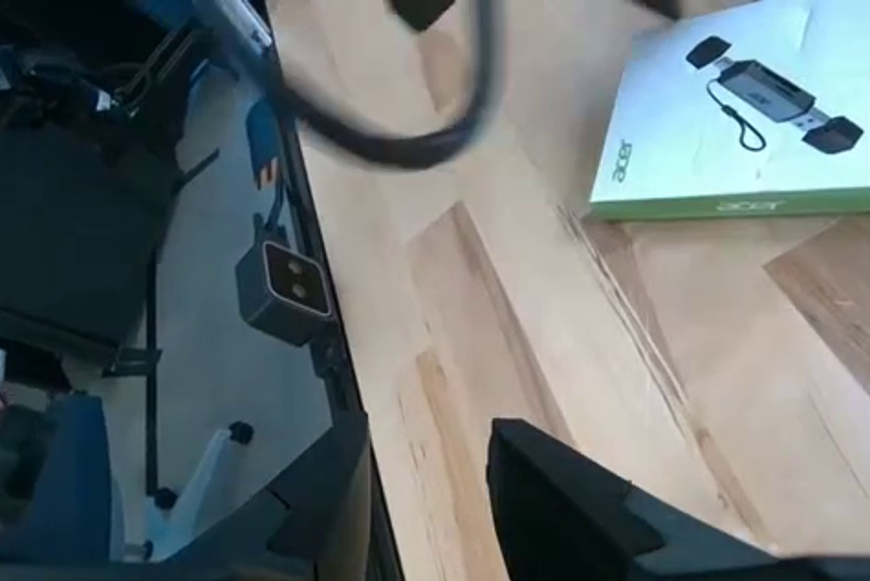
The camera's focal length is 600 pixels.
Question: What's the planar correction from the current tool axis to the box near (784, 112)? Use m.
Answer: right: 0.131 m, up: 0.055 m

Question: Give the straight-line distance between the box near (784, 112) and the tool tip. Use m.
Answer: 0.190 m

